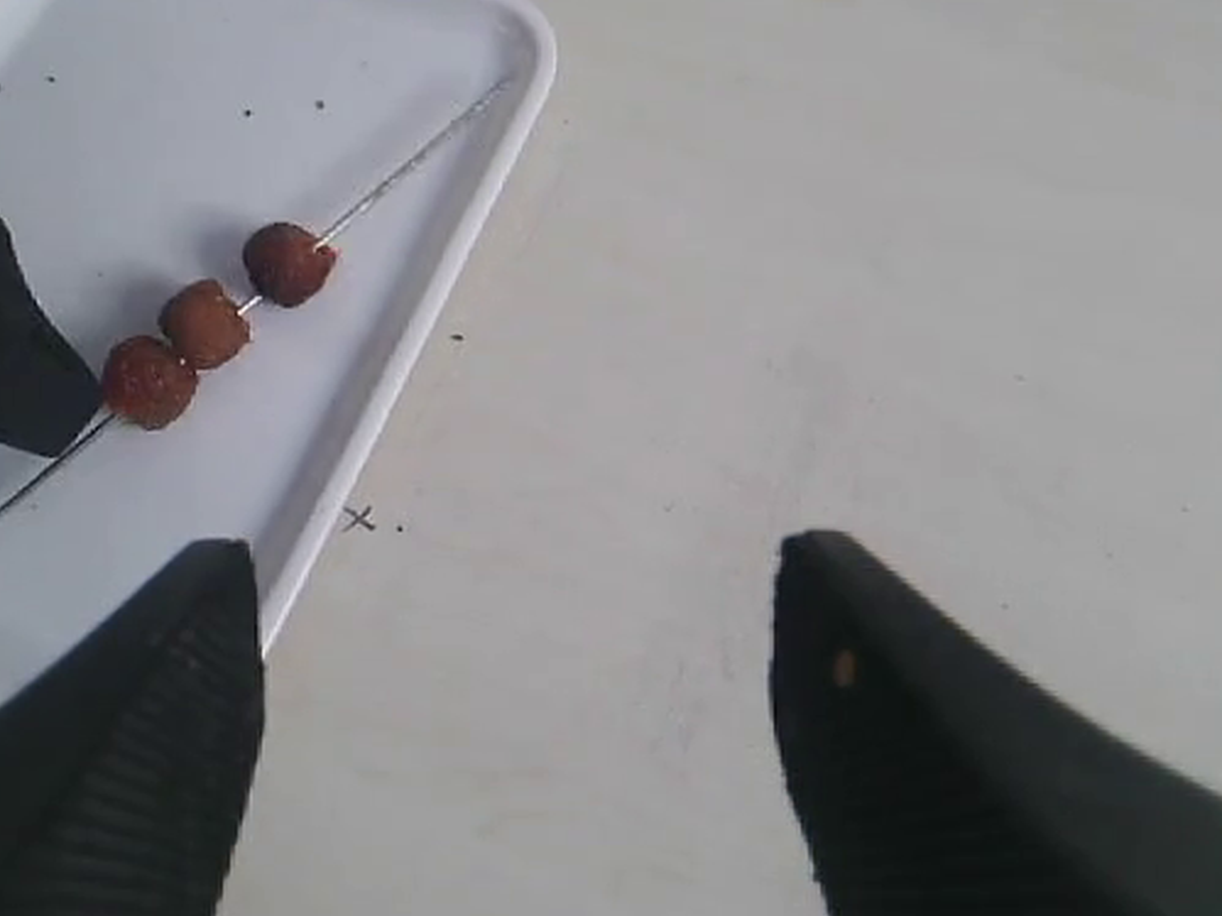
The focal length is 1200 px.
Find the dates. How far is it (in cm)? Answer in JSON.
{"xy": [206, 324], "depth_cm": 34.1}
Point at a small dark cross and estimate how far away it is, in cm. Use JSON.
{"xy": [363, 518], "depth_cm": 33.6}
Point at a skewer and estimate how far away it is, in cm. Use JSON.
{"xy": [380, 192], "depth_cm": 38.3}
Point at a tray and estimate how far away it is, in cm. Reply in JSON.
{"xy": [143, 6], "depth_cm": 42.2}
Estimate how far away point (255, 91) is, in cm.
40.3
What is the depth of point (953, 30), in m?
0.403
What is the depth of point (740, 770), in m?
0.303
